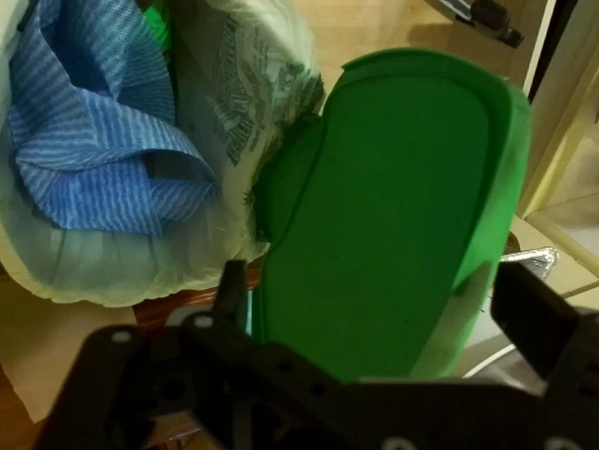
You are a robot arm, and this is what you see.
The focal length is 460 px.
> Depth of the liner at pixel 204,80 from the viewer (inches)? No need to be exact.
The camera is 14 inches from the liner at pixel 204,80.
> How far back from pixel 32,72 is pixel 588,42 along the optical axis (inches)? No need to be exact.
Close to 21 inches.
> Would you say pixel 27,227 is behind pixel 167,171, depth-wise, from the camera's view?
No
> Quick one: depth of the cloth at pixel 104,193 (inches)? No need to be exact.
Estimated at 14 inches.
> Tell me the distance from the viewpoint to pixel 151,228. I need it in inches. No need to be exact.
Approximately 15 inches.
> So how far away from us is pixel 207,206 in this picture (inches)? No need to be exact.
I'd say 15 inches.
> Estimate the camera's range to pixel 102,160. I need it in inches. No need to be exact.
About 12 inches.
